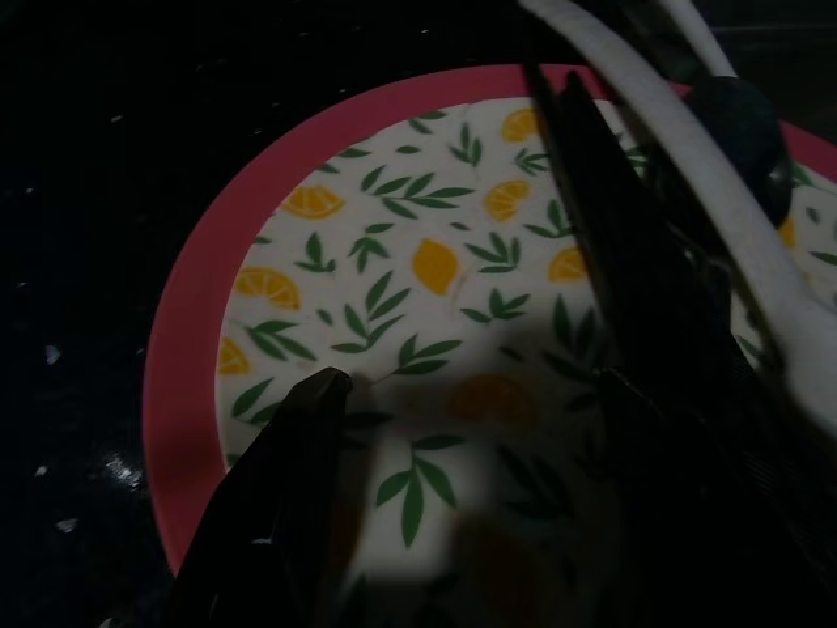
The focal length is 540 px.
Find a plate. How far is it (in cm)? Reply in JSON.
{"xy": [394, 247], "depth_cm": 15.3}
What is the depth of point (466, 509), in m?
0.11
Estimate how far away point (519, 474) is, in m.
0.12
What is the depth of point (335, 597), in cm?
10.4
